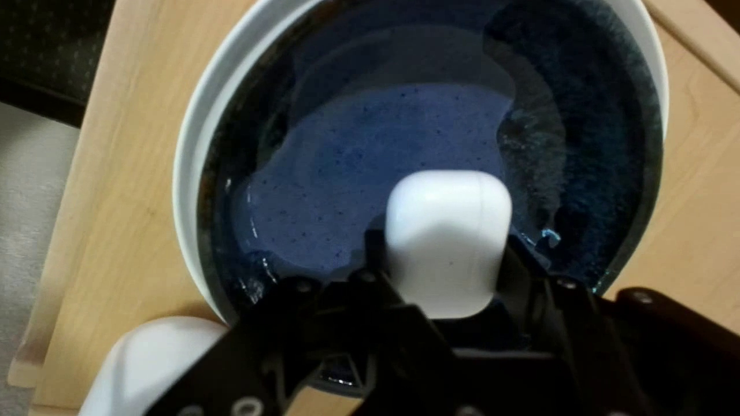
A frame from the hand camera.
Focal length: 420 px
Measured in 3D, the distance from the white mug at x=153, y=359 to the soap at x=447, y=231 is 17 centimeters.
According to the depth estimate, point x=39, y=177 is 64 centimeters from the camera.
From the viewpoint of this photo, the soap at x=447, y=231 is 15 centimeters away.
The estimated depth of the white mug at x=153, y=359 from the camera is 22 centimeters.
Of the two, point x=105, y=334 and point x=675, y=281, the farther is point x=675, y=281.
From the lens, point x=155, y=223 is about 22 centimeters away.
